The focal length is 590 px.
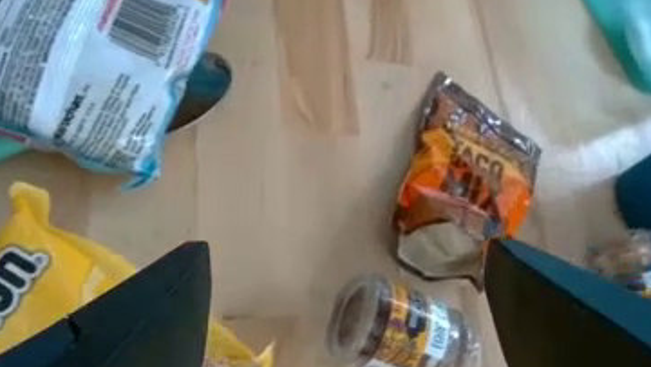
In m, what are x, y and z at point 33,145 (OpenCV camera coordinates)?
(-0.114, -0.015, 0.225)

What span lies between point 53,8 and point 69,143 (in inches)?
1.95

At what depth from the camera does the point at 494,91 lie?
0.363 meters

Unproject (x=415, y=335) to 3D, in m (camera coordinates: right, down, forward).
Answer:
(0.036, 0.061, 0.238)

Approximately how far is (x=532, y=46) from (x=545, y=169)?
0.090 m

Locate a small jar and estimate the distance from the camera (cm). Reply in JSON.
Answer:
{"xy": [404, 337], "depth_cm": 23.7}

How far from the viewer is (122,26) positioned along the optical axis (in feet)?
0.737

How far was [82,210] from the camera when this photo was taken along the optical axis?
0.243 m

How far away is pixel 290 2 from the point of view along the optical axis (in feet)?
1.070

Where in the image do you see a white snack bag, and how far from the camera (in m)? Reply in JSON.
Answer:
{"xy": [66, 22], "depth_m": 0.209}

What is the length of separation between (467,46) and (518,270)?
29.7cm

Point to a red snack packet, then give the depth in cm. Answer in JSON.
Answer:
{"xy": [463, 185], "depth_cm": 29.8}

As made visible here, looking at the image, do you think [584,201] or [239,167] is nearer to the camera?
[239,167]

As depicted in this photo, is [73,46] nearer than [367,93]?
Yes

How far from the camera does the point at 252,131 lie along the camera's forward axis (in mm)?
288

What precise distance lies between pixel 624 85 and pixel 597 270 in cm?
15.2

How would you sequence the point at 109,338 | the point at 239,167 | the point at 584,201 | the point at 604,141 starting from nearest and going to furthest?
the point at 109,338 < the point at 239,167 < the point at 584,201 < the point at 604,141

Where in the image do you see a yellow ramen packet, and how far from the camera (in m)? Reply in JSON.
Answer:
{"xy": [4, 310], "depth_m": 0.181}

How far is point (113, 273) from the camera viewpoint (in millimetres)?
209

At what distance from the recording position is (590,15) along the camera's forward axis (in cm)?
43.1

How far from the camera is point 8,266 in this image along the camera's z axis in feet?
0.608
